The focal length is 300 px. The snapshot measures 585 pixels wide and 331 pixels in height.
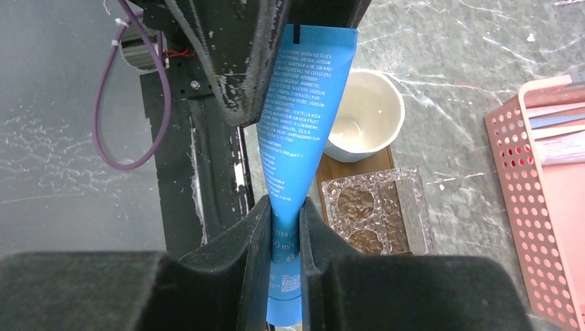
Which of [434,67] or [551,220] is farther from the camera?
[434,67]

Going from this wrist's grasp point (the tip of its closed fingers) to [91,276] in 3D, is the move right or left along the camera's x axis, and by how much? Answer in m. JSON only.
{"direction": "left", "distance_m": 0.017}

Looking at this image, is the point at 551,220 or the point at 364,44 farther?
the point at 364,44

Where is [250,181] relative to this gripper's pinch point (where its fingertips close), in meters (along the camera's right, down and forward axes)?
(-0.059, 0.006, 0.263)

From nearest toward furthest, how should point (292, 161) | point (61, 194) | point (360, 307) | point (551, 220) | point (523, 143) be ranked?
point (360, 307) < point (292, 161) < point (551, 220) < point (523, 143) < point (61, 194)

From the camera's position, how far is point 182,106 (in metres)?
0.42

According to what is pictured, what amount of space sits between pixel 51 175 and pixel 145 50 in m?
0.22

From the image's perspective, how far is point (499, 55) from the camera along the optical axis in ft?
1.41

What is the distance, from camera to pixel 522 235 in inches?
14.79

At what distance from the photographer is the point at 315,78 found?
108 millimetres

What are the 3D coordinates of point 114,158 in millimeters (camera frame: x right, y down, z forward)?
(-255, -7, 414)

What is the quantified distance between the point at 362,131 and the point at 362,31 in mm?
167

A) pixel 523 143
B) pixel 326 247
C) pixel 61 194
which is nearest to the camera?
pixel 326 247

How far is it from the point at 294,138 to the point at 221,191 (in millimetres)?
316

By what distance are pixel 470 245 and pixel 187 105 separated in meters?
0.43

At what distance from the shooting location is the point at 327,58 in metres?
0.11

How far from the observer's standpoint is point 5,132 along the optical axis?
422 millimetres

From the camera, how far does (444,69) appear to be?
0.43 m

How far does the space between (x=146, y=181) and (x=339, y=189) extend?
10.68 inches

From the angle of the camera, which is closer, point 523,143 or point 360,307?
point 360,307

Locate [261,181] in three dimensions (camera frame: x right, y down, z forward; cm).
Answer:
(-4.9, 2.4, 41.2)

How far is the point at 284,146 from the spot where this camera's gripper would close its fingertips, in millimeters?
42

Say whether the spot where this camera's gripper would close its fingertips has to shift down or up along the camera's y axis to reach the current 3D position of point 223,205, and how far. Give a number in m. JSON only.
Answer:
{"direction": "down", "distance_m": 0.038}

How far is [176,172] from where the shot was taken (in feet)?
1.34

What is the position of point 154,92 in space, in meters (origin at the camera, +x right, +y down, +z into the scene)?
(-0.203, -0.102, 0.423)

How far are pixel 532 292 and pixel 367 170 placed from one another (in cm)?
25.7

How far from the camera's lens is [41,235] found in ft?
1.32
